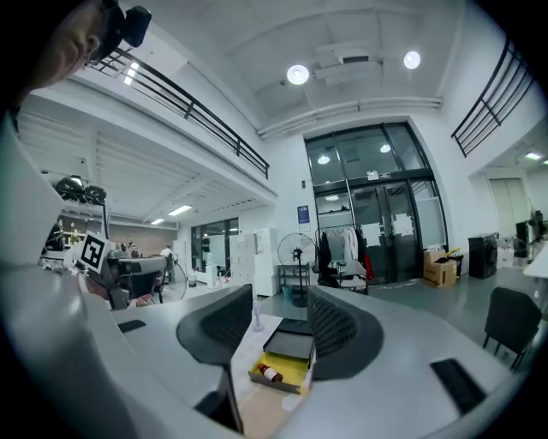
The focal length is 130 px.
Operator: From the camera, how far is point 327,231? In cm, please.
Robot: 318.4 centimeters.
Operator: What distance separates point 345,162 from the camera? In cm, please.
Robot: 350.6 centimeters.
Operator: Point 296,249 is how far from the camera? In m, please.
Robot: 2.644 meters.
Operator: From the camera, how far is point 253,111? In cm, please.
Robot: 368.4 centimeters.
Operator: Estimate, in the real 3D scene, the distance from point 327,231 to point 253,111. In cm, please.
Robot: 464.4 centimeters.
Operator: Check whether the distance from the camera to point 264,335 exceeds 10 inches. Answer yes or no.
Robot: Yes.
